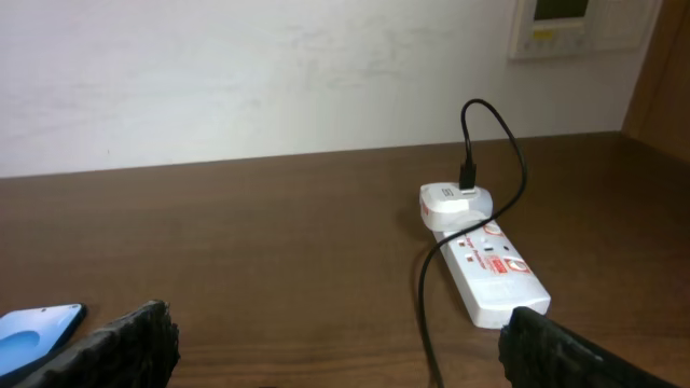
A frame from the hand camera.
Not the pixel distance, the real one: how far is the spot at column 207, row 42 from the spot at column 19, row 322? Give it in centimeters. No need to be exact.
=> Around 42 cm, point to point.
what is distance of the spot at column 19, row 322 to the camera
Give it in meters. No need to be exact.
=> The spot at column 19, row 322 sits about 0.31 m away.
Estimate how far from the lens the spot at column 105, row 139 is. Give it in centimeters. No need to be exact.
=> Its depth is about 59 cm.
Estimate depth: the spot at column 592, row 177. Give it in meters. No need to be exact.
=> Maybe 0.50 m.
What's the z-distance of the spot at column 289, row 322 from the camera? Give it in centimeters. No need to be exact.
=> 31 cm or so.
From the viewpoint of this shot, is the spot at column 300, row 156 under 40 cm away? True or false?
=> False.
